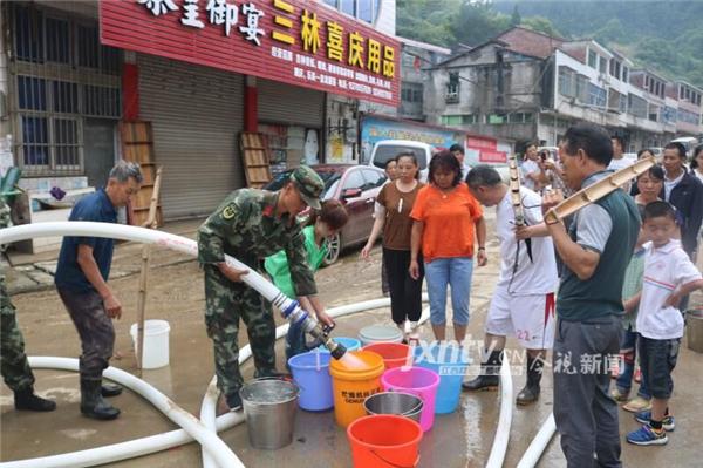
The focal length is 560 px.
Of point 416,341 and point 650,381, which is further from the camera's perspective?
point 416,341

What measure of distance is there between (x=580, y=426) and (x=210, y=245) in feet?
7.42

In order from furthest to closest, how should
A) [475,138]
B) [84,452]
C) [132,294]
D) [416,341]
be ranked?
[475,138]
[132,294]
[416,341]
[84,452]

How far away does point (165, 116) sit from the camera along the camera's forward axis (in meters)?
11.7

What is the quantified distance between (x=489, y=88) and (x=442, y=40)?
21702 millimetres

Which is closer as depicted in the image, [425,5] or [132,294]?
[132,294]

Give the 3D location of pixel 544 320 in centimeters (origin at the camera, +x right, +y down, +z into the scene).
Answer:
(131, 59, 377)

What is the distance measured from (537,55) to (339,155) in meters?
26.4

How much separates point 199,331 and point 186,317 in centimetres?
58

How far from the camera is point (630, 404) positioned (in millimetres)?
3795

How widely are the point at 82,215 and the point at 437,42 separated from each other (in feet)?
184

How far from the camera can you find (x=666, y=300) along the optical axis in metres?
3.49

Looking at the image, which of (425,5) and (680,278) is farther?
(425,5)

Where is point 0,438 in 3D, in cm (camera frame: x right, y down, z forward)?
(-221, 128, 350)

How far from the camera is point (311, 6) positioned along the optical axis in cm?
1337

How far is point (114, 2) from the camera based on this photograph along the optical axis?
29.1 feet

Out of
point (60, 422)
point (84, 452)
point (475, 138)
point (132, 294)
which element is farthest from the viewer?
point (475, 138)

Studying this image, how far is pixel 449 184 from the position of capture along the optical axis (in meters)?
4.34

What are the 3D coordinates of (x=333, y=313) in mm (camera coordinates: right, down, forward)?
(-189, 831, 5797)

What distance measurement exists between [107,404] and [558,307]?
3007 millimetres

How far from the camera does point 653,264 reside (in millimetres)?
3631

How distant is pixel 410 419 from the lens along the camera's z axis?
2971 millimetres

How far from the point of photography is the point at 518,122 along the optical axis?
36.8 metres
